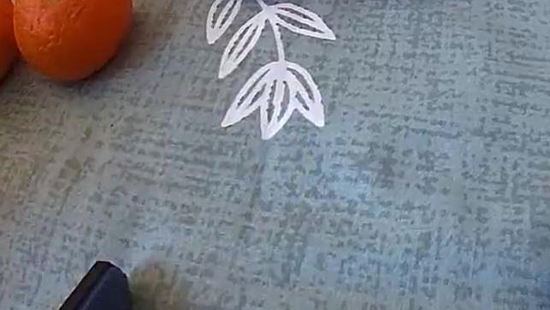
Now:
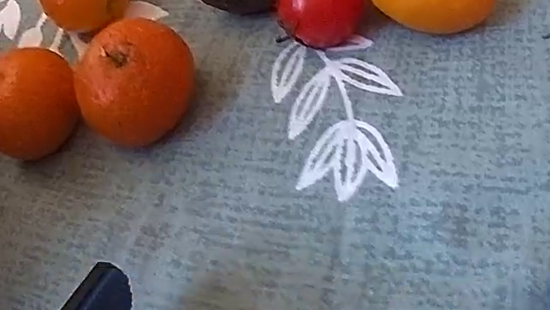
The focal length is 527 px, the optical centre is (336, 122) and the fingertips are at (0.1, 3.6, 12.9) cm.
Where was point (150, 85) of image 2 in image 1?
[85, 18]
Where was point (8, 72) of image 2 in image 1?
out of view
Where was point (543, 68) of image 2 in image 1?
[482, 20]
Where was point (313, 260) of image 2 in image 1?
[233, 197]
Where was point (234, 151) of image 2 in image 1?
[163, 87]
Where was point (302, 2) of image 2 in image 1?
out of view
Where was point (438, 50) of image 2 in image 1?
out of view
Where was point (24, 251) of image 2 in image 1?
out of view
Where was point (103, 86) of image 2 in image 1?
[39, 15]
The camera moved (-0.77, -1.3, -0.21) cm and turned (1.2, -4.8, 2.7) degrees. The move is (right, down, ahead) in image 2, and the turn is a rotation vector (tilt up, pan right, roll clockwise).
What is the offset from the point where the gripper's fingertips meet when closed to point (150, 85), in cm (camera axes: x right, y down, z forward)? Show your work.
In image 1: (85, 18)
Lens distortion: too large to triangulate
Estimated depth ≈ 14.2 cm
Right of the camera ≈ -5.2 cm
Down from the camera ≈ -1.0 cm
Offset = (right, down, depth) - fingertips = (-5.2, -1.0, 14.2) - (0.1, 3.6, 12.9) = (-5.3, -4.6, 1.3) cm
Is that point where the fingertips would close? no
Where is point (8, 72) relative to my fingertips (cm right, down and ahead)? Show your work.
In image 1: out of view, so can't triangulate
Estimated depth ≈ 14.7 cm
Right of the camera ≈ -10.7 cm
Down from the camera ≈ -1.6 cm
Offset = (right, down, depth) - fingertips = (-10.7, -1.6, 14.7) - (0.1, 3.6, 12.9) = (-10.8, -5.2, 1.8) cm
Is that point where the fingertips would close? no
